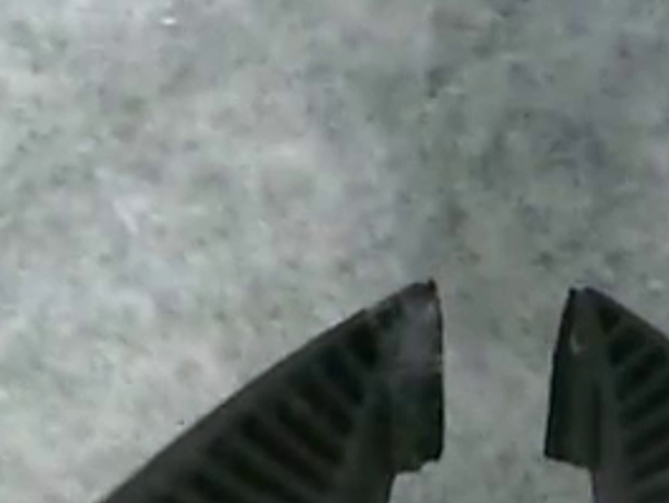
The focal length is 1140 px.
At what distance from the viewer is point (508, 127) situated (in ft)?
0.430

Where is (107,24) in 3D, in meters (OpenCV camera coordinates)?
(-0.026, -0.027, 0.139)

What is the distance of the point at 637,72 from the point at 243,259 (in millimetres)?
52

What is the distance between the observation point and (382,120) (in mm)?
134

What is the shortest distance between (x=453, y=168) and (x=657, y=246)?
0.085 feet

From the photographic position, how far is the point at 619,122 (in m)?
0.128

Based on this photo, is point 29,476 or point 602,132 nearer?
point 602,132

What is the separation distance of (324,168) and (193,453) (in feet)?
0.142

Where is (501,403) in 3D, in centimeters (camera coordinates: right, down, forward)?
(2.0, 1.8, 13.7)

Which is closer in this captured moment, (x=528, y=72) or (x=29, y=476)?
(x=528, y=72)

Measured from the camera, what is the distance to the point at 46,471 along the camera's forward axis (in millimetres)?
150

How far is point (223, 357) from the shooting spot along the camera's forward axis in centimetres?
14.3

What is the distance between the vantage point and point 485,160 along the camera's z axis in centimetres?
13.2

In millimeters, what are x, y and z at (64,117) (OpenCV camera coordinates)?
(-31, -16, 141)

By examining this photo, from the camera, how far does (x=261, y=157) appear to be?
137mm

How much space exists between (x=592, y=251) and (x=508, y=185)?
1.3cm

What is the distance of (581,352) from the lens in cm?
11.7

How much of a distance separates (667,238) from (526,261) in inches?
0.67

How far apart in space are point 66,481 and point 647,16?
0.294 ft

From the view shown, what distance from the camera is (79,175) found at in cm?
14.2
